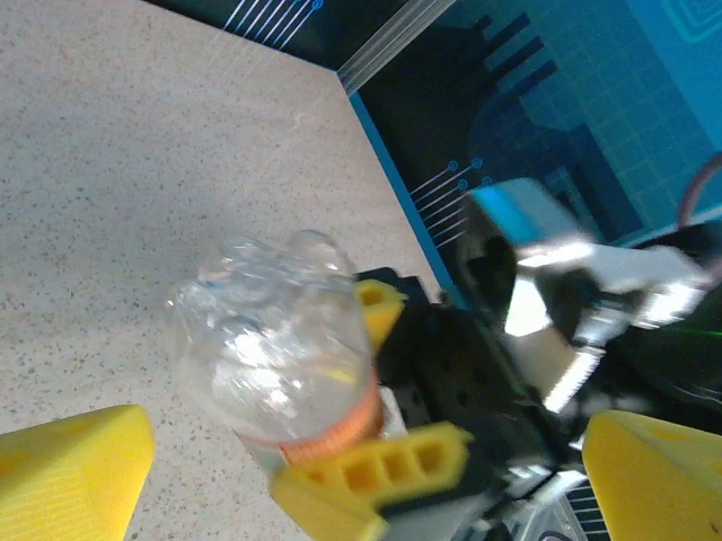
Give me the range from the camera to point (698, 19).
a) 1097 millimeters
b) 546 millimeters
b
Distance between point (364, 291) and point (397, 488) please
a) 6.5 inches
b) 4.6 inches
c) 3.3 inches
c
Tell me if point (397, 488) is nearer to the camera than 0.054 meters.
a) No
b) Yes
a
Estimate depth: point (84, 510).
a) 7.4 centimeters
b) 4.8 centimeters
a
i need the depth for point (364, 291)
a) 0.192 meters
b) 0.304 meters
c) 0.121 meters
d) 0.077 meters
a
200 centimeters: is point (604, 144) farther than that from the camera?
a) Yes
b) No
b
